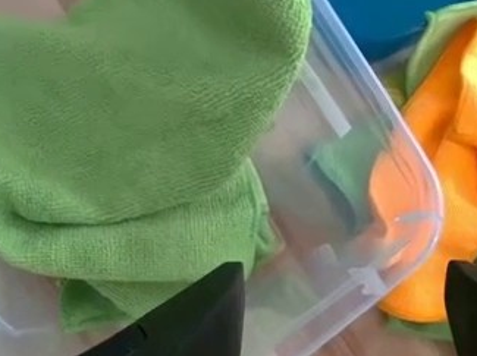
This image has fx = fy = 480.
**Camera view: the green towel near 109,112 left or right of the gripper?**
left

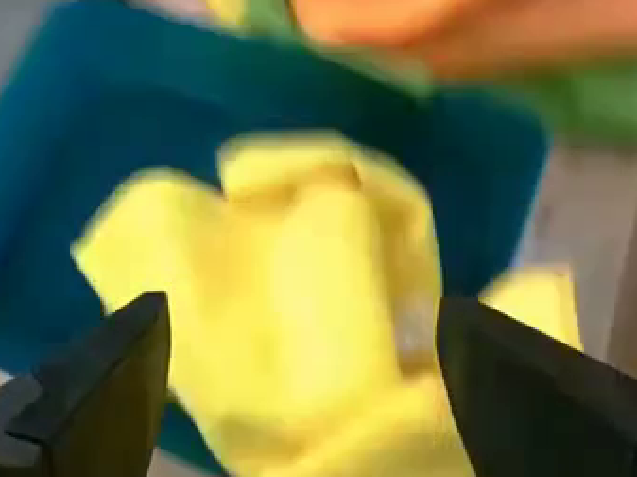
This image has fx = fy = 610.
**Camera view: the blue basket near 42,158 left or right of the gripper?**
left

